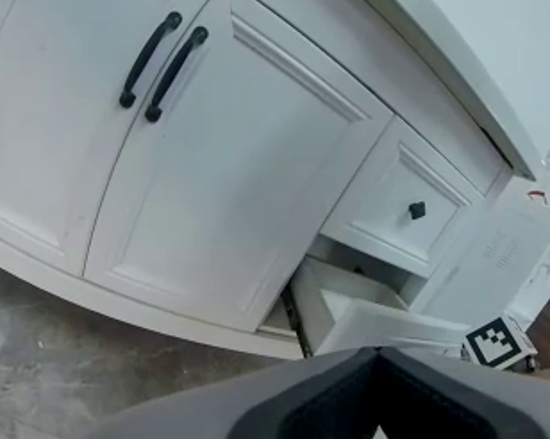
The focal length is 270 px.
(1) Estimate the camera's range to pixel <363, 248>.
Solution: 45.0 cm or so.
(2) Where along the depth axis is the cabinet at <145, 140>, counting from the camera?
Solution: Roughly 34.7 cm from the viewpoint.
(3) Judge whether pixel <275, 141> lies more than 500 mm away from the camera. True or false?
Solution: False
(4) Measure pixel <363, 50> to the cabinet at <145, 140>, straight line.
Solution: About 31.0 cm.
